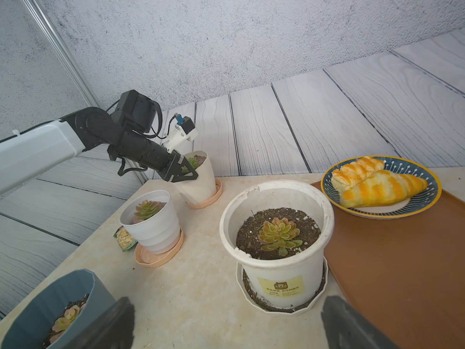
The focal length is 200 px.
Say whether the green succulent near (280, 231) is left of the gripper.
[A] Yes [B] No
B
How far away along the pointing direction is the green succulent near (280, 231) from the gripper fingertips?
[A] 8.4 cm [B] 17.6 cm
B
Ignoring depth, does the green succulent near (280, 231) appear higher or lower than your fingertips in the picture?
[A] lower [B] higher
B
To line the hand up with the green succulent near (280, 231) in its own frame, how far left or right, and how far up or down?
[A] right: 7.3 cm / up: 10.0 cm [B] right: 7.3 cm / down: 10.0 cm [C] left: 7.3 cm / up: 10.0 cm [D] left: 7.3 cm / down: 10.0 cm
B
